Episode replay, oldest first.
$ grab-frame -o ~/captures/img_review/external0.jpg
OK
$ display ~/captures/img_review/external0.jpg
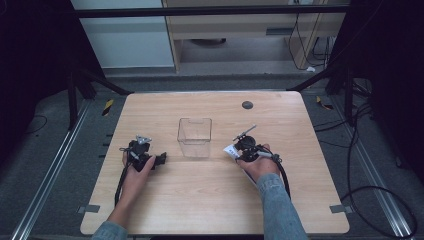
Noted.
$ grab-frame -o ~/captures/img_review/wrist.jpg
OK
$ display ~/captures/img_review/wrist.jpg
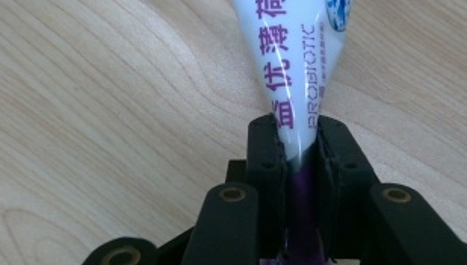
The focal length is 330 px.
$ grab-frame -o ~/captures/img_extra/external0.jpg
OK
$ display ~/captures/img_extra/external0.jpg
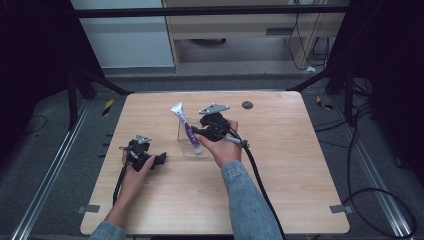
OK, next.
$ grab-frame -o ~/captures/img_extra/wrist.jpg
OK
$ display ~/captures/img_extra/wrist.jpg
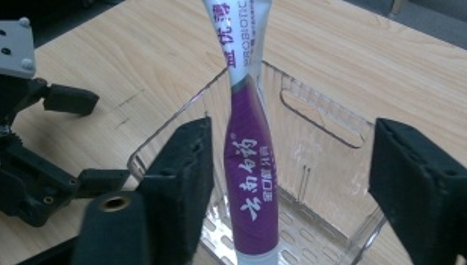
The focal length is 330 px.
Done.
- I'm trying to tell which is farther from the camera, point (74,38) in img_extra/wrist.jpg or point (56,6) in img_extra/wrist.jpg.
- Point (56,6) in img_extra/wrist.jpg, by depth.
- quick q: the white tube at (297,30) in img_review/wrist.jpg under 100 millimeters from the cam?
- Yep.
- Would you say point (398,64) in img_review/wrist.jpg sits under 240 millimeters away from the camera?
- Yep.
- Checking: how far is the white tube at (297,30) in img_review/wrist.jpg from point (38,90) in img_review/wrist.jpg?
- About 128 millimeters, straight-line.
